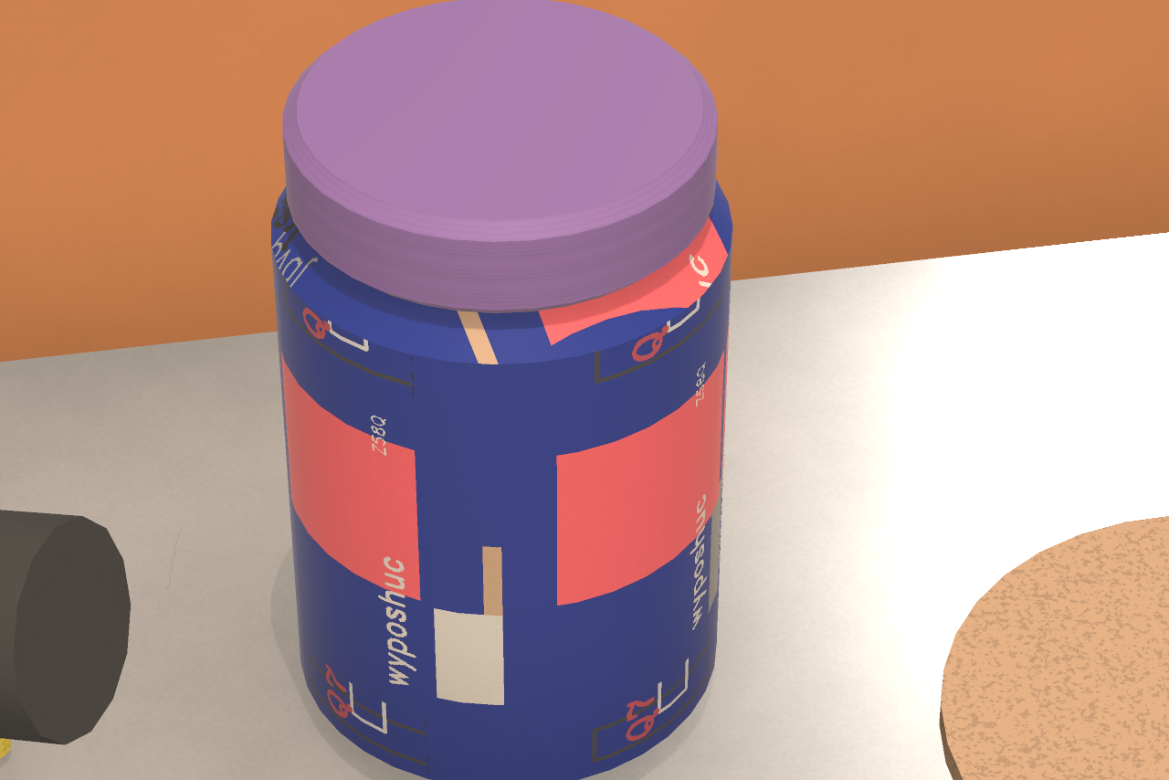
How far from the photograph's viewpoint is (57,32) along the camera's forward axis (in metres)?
0.523

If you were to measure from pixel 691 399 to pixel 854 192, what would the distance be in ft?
0.458

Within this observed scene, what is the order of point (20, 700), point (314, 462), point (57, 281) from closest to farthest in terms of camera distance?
point (20, 700), point (314, 462), point (57, 281)

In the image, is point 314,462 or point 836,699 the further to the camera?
point 836,699

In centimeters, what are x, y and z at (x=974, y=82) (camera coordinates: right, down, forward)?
(6.9, -5.4, 56.3)

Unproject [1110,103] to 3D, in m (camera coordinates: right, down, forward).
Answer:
(0.094, -0.051, 0.572)

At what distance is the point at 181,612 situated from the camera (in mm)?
509

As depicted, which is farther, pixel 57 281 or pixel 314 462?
pixel 57 281

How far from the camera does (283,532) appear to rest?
52.5cm

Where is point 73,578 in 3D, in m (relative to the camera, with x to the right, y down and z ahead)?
(-0.049, 0.018, 0.306)

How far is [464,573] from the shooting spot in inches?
17.51

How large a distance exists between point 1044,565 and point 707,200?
0.367 ft

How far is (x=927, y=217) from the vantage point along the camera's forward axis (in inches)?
22.83

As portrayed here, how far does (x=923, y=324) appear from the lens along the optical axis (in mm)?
570

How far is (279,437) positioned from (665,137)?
139 millimetres

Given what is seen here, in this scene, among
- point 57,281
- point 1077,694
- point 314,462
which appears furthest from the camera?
point 57,281

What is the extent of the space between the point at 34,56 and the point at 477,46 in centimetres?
10.9

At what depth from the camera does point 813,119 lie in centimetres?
56.2

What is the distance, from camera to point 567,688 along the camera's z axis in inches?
18.09

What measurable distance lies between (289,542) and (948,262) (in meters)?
0.139

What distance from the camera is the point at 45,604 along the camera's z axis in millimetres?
301

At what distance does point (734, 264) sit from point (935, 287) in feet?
0.120

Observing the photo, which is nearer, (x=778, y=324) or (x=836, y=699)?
(x=836, y=699)
